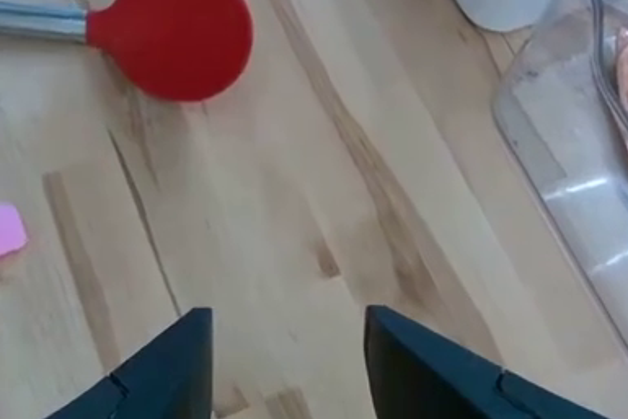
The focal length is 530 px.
Operator question: how far should I jog the arm left/right and up/down to center on the utensil at x=173, y=28? Use centimetres. Tell me briefly. -> 5.1 cm left and 6.5 cm up in the tool frame.
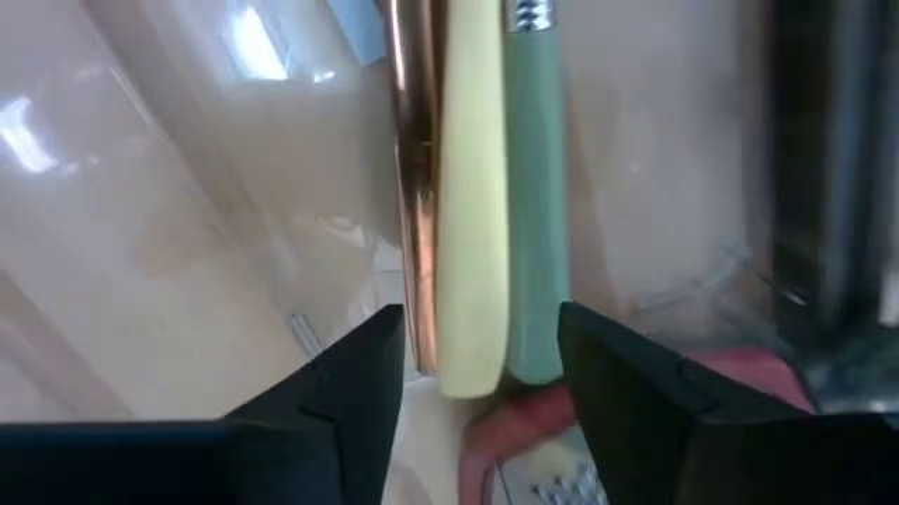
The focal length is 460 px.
Operator question: how far should I jog the arm left/right and up/down to center on the cream-coloured handle? Use centimetres. Tell me briefly. -> 0.4 cm left and 2.4 cm up in the tool frame.
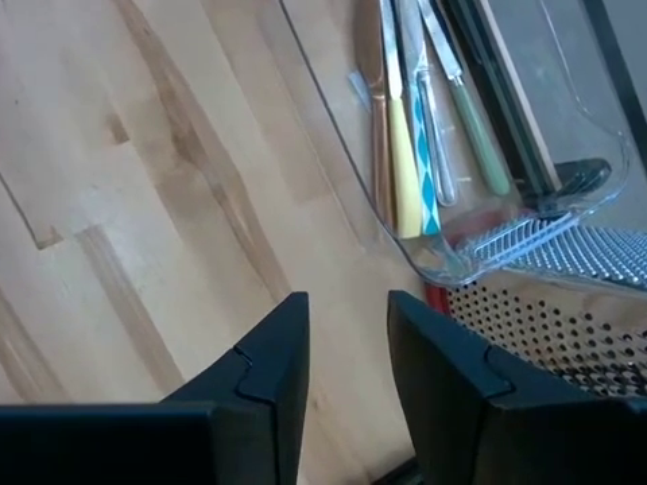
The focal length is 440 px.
Operator question: how far should I jog the arm left/right and up/down to center on the thin knife at x=476, y=132? Use centimetres. Tell me briefly. -> 12.3 cm right and 1.2 cm up in the tool frame.
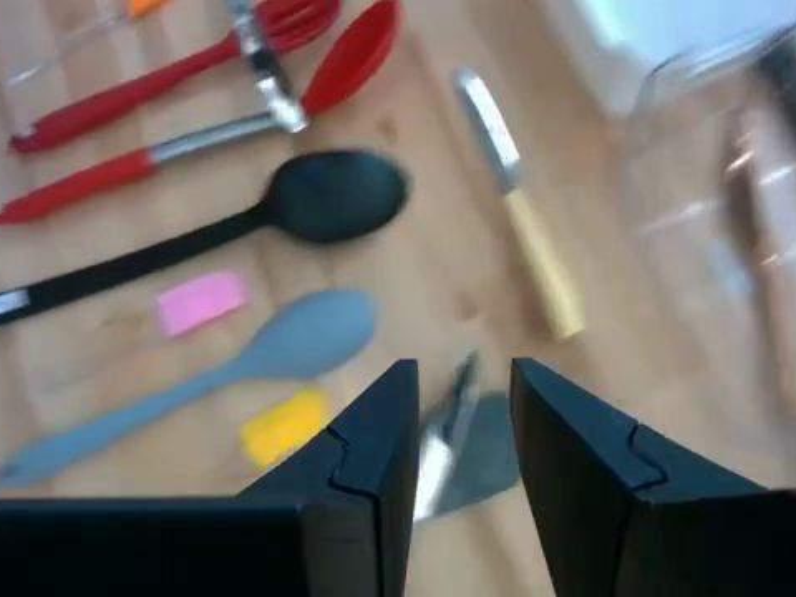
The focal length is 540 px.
Operator question: how far should I jog the arm left/right and up/down to center on the red spoon at x=362, y=48? Use centimetres. Tell me briefly. -> 5.3 cm left and 8.5 cm up in the tool frame.
